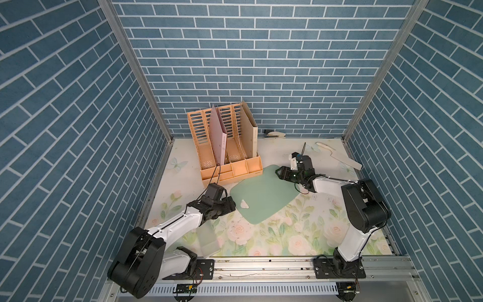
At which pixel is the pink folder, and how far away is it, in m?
(217, 130), 0.893 m
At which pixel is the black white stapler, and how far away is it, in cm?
(277, 135), 124.8 cm
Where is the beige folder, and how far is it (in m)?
(249, 139), 0.946 m
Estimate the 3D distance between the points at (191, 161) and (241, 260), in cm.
61.2
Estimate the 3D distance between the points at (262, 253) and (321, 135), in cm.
85.0
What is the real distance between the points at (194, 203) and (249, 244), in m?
0.339
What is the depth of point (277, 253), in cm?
79.6
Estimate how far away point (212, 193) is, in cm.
69.4
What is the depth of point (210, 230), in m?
0.854
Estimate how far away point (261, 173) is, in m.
1.028
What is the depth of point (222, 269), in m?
0.764
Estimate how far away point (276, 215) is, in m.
0.904
